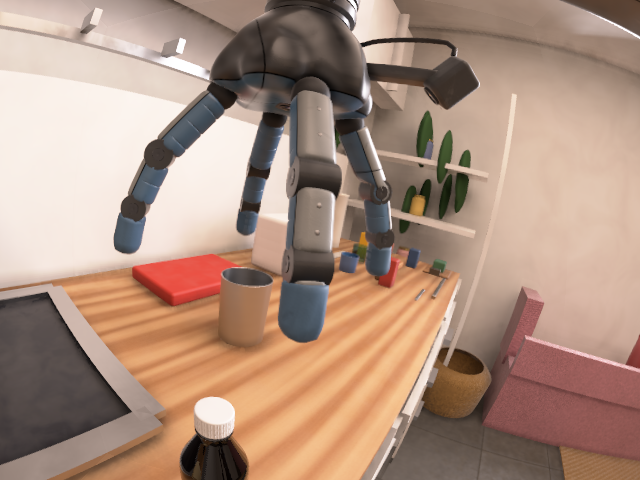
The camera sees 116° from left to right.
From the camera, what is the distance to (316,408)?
440 millimetres

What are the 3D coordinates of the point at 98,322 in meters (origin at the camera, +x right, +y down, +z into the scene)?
(-0.434, 0.162, 0.498)

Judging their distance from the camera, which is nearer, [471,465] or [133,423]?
[133,423]

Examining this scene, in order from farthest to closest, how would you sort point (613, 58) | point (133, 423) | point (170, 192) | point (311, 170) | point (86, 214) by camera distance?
point (613, 58) > point (170, 192) > point (86, 214) > point (133, 423) > point (311, 170)

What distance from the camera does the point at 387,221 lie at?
21.6 cm

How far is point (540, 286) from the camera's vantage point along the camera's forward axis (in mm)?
1920

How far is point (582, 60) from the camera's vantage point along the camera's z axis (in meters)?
1.54

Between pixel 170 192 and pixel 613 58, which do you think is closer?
pixel 170 192

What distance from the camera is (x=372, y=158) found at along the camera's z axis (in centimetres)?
19.9

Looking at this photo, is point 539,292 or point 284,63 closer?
point 284,63

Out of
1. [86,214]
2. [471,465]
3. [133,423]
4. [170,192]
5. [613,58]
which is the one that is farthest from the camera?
[613,58]

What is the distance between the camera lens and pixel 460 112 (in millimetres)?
2106

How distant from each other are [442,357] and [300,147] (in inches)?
90.63

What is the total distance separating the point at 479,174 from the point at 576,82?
1.27m

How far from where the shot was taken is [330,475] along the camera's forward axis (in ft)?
1.03

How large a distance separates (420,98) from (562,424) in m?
2.55

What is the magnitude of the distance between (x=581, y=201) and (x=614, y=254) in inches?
19.20

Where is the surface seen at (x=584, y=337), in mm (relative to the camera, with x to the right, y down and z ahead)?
(2027, 747, 1736)

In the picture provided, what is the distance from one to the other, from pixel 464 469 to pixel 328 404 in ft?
4.61

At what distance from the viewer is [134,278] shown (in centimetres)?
72.2

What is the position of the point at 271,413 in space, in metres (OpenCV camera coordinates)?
(-0.071, 0.253, 0.409)

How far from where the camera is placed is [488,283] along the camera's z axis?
83.54 inches

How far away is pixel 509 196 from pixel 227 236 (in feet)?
6.40
